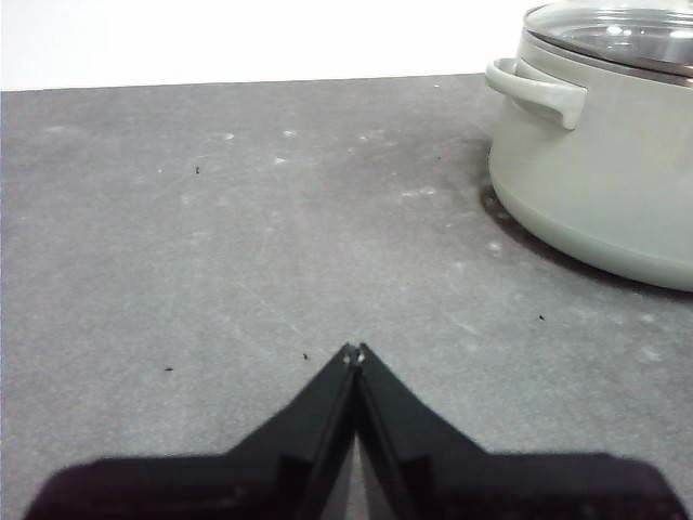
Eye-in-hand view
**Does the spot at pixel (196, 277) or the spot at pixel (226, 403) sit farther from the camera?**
the spot at pixel (196, 277)

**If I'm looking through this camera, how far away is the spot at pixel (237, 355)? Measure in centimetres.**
about 27.2 cm

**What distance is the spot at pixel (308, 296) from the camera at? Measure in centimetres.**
about 31.4 cm

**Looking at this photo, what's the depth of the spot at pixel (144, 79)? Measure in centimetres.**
about 67.1 cm

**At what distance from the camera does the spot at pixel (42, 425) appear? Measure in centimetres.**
about 23.4 cm

